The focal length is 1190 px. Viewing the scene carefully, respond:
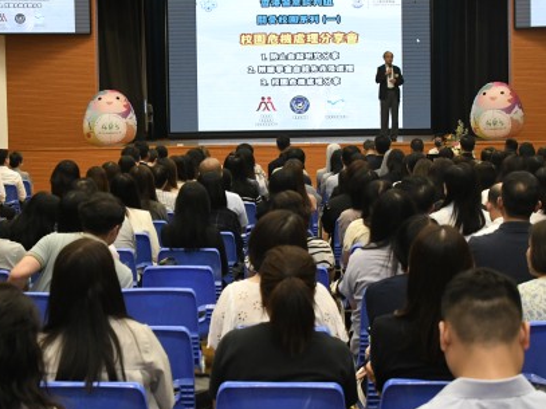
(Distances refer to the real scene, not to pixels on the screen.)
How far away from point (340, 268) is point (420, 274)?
405cm

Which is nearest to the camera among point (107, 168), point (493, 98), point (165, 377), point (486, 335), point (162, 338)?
point (486, 335)

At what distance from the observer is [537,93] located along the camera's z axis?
17492 mm

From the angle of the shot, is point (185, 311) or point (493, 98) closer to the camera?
point (185, 311)

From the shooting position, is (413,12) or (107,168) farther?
(413,12)

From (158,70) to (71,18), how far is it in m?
1.76

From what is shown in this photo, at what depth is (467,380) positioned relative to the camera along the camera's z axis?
8.34ft

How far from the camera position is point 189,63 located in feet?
59.0

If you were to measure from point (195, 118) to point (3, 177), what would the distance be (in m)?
6.19

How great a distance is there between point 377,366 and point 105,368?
3.05 ft

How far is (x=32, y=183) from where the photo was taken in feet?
56.1

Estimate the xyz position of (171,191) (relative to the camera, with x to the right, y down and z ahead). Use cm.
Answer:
(-81, -11, 941)

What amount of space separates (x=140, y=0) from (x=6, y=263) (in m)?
12.8

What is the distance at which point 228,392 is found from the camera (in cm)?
350

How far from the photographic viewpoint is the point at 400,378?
3.82 meters

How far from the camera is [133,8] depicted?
18255 mm

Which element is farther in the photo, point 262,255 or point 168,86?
point 168,86

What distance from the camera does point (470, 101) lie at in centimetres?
1839

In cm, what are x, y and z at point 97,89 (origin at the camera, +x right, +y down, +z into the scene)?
(-259, -170, 1759)

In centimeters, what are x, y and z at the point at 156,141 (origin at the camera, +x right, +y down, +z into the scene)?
(-180, -97, 1838)

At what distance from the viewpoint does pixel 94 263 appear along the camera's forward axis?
3.60 metres

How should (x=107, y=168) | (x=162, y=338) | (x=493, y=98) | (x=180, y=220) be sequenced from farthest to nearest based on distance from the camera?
(x=493, y=98) → (x=107, y=168) → (x=180, y=220) → (x=162, y=338)

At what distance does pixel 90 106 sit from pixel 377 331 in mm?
12797
